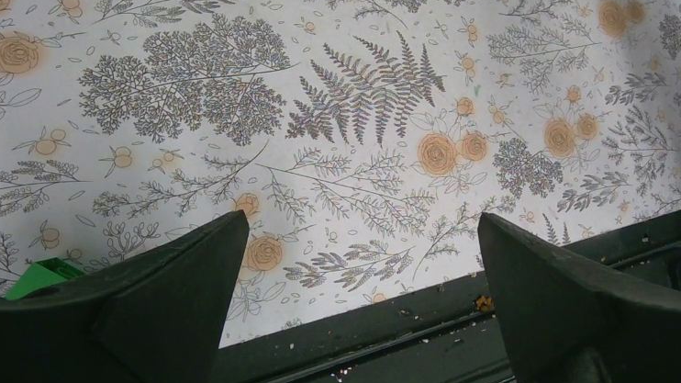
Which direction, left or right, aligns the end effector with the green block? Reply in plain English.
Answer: I'd say left.
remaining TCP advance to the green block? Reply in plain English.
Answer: 0.023m along the approach axis.
